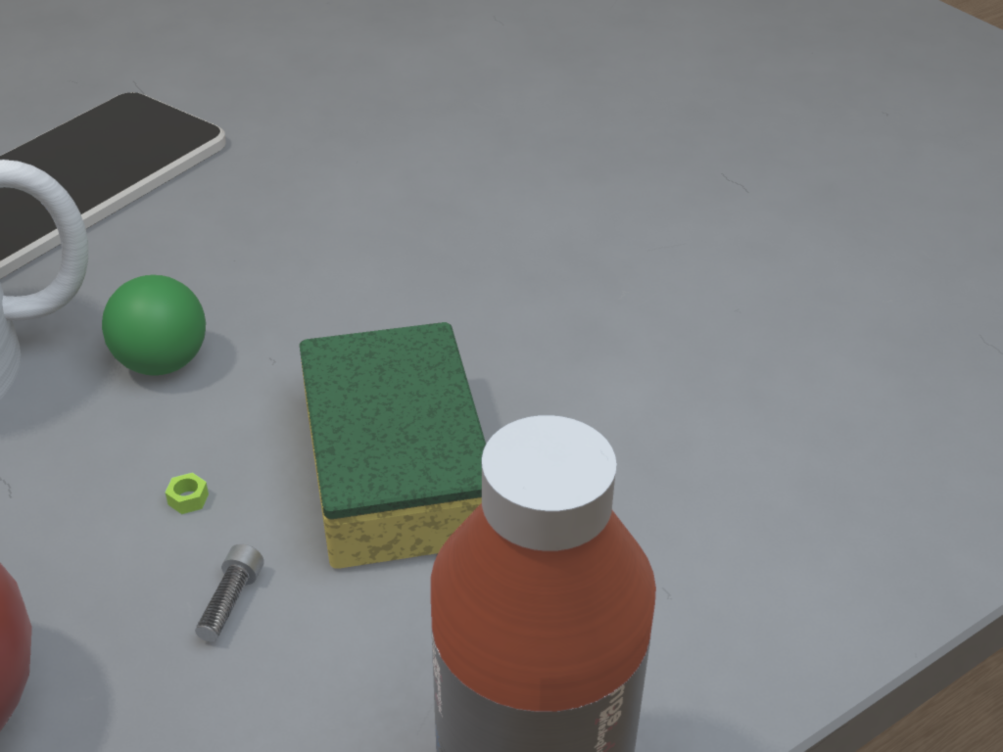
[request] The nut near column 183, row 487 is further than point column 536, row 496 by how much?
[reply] 18.6 centimetres
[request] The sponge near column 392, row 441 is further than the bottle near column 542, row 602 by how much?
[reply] 15.3 centimetres
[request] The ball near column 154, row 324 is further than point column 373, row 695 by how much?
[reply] 8.7 centimetres
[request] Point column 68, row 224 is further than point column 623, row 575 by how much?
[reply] 18.5 centimetres
